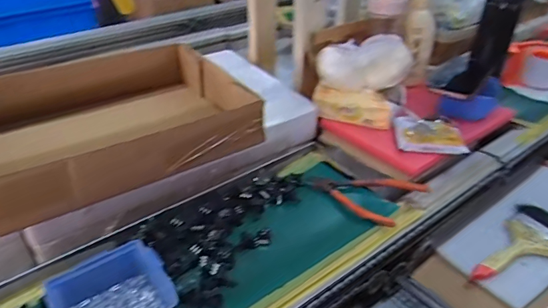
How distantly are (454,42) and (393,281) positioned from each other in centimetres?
55.3

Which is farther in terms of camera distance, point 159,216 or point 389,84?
point 389,84

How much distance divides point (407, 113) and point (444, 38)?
30.6cm

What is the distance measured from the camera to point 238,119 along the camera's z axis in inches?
23.24

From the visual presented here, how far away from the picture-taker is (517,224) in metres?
0.71

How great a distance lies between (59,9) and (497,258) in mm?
1825

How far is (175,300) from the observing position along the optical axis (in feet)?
1.41

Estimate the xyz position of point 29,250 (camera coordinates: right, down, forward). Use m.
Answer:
(-0.303, 0.120, 0.546)

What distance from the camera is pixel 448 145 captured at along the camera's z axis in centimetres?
63.4

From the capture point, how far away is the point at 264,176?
64.3 cm

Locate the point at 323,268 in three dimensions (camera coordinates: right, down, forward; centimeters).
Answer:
(5.5, 12.7, 48.6)

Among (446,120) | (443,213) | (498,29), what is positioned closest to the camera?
(443,213)

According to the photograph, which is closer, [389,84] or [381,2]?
[389,84]

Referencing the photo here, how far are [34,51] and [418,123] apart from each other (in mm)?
1098

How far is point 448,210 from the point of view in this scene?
2.009 ft

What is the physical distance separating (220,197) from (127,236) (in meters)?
0.13

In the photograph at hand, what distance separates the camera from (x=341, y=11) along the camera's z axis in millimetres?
1036

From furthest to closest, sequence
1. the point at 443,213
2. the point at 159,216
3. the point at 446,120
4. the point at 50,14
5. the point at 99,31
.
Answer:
the point at 50,14, the point at 99,31, the point at 446,120, the point at 443,213, the point at 159,216

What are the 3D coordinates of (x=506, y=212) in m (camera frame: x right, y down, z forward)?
(0.391, 0.098, 0.734)

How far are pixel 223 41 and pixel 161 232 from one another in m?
0.81

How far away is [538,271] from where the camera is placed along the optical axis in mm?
653

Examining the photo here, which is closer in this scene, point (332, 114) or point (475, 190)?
point (475, 190)

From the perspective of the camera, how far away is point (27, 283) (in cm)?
46.3
